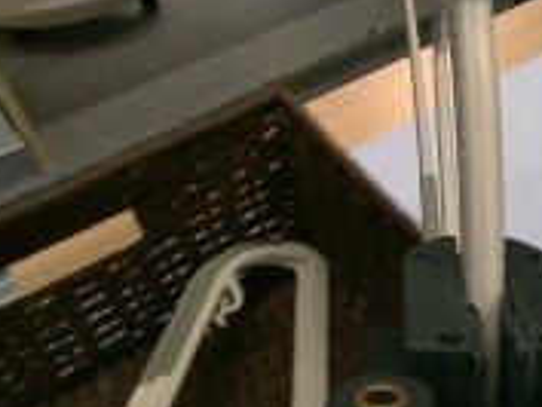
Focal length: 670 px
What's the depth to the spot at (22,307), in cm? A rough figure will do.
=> 35 centimetres.
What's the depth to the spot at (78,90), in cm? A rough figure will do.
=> 175 centimetres.
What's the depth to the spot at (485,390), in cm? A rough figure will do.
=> 8 centimetres.
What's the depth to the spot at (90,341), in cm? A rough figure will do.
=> 38 centimetres.
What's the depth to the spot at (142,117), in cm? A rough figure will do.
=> 162 centimetres.
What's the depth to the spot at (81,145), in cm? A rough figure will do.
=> 159 centimetres.
